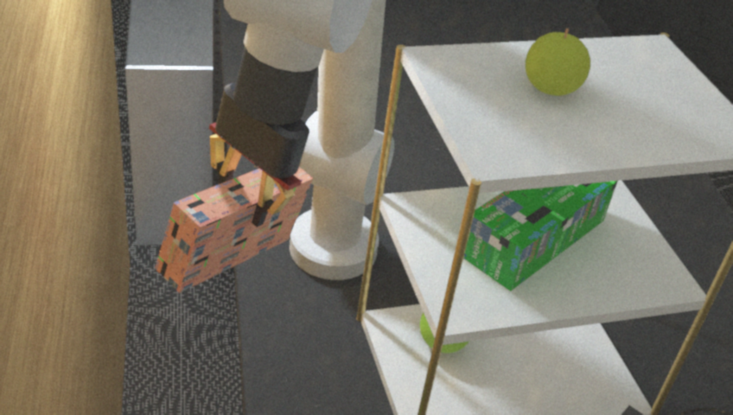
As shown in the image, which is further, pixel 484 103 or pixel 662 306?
pixel 662 306

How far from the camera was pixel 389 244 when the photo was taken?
1.423m

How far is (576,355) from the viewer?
127.0 cm

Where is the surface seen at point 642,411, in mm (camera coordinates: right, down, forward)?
(354, 261, 1208)

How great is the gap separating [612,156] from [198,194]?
0.413 metres

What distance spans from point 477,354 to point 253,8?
0.611m

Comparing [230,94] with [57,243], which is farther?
[57,243]

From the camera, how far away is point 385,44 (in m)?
1.877

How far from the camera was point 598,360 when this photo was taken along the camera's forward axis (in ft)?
4.156

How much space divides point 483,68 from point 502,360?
1.410 ft

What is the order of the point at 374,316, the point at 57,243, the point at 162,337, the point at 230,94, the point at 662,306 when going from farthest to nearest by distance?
1. the point at 162,337
2. the point at 374,316
3. the point at 57,243
4. the point at 662,306
5. the point at 230,94

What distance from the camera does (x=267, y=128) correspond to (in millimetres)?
915

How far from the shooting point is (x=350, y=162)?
4.046 ft

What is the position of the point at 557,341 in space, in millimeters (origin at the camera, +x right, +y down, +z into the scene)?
(260, 182, 1287)

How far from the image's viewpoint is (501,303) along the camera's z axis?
3.394ft

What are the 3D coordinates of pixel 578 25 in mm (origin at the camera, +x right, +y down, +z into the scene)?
(457, -392, 2028)

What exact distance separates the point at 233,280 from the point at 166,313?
20.2 cm

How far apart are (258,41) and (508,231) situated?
352mm

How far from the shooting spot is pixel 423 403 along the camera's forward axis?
3.448ft

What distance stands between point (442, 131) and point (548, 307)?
250 millimetres

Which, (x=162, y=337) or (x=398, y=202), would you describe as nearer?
(x=398, y=202)

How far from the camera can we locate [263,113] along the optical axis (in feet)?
2.945

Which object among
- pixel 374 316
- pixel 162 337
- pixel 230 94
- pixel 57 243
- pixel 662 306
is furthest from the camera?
pixel 162 337
